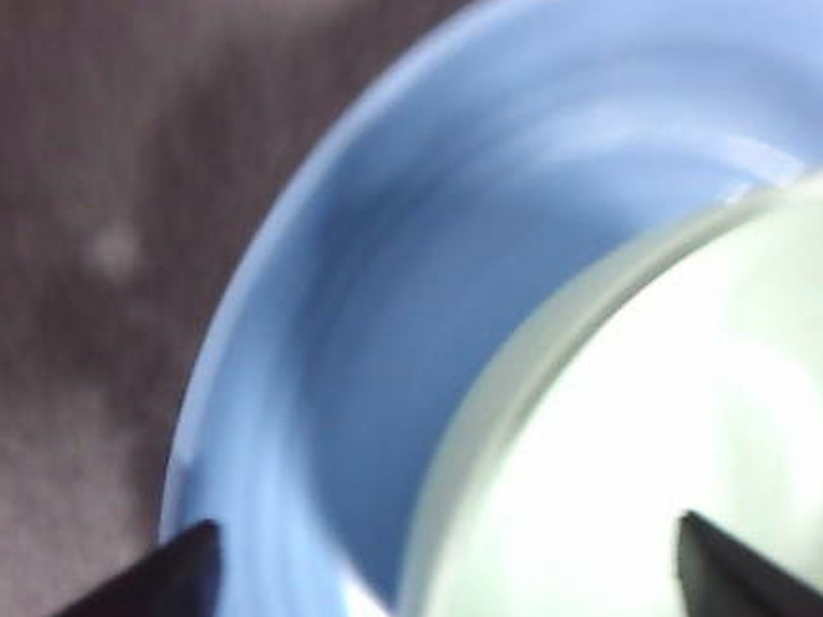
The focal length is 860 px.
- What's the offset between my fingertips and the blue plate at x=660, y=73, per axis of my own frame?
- I'd say 3.8 cm right, 5.9 cm up and 6.6 cm forward.
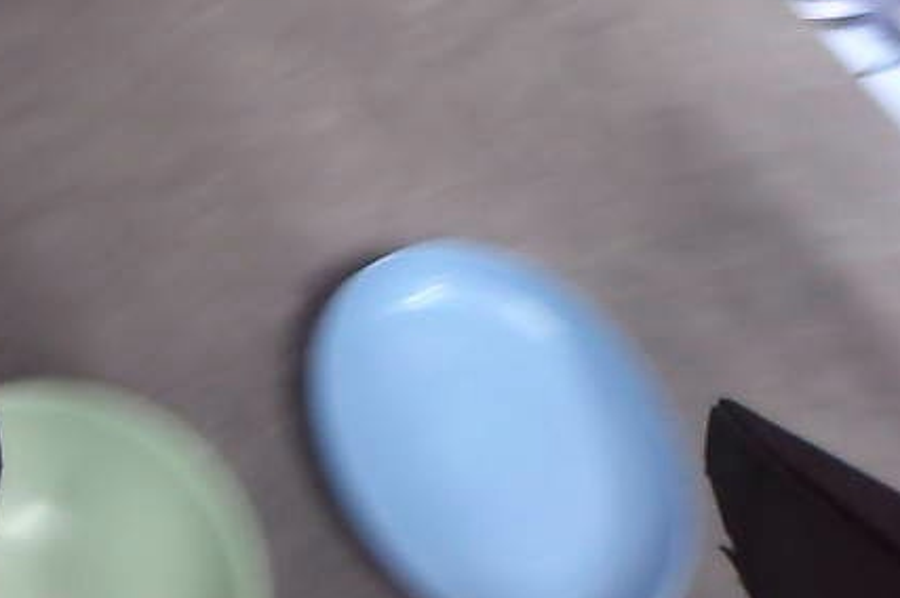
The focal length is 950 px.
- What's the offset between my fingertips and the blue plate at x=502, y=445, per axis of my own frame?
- I'd say 7.0 cm right, 20.6 cm down and 29.5 cm forward.
